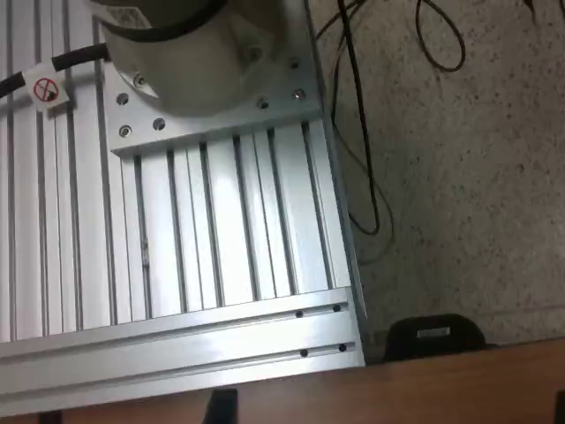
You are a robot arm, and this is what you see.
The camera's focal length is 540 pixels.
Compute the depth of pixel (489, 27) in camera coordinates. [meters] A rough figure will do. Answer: 1.28 meters
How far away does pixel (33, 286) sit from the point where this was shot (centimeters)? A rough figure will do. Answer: 47 centimeters
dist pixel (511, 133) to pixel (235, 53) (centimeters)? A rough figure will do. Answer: 97 centimeters
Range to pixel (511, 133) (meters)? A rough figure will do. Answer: 1.21 meters
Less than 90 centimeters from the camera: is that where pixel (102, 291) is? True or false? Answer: true
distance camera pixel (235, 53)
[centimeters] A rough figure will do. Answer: 41 centimeters
